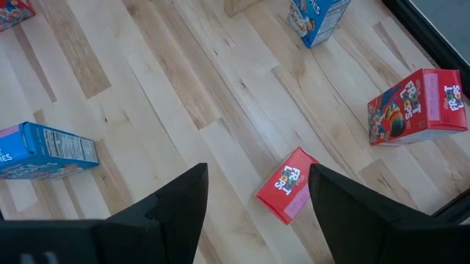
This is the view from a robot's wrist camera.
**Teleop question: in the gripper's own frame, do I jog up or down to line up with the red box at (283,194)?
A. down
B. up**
A. down

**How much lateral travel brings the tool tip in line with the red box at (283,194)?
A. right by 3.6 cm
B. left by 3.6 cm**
A. right by 3.6 cm

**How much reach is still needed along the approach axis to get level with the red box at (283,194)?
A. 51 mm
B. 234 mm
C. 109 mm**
C. 109 mm

